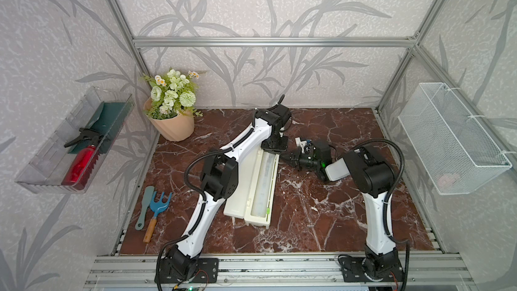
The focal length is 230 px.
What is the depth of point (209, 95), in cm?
121.4
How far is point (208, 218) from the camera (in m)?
0.631
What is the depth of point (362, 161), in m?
0.669
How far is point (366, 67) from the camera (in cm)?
108.8
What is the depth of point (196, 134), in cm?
112.1
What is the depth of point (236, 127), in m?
1.153
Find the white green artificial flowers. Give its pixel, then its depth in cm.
(181, 88), 88.7 cm
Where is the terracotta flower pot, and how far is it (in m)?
(182, 125), 0.971 m
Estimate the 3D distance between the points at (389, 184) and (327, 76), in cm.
66.9
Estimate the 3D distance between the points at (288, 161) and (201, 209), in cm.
42.8
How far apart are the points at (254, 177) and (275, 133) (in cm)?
22.8
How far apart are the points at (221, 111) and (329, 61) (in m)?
0.601
